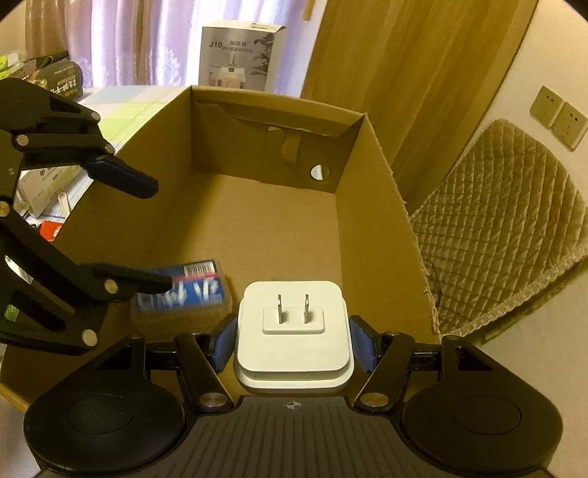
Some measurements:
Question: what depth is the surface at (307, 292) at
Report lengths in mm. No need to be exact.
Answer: 123

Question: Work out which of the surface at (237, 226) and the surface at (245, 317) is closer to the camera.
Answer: surface at (245, 317)

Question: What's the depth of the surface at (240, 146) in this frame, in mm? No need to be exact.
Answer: 320

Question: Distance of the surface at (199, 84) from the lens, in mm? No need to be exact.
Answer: 426

